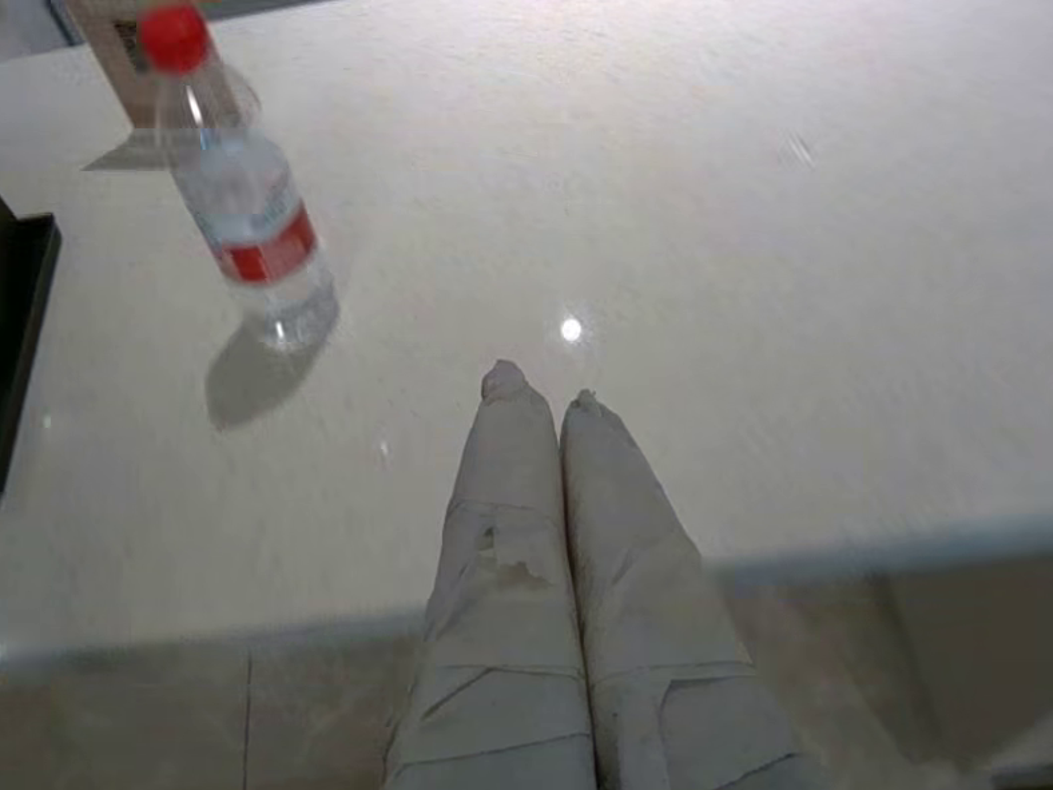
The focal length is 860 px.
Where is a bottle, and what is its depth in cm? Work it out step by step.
Location: (226, 158)
Endpoints: (186, 201), (282, 154)
Apparent size = √((282 − 186)² + (201 − 154)²) = 107 px
Real size ≈ 5.7 cm
Distance from the camera = focal length × real size / apparent size = 860 × 5.7 / 107 = 45.8 cm
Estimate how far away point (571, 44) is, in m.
0.692
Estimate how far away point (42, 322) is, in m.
0.591
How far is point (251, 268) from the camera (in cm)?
50.0
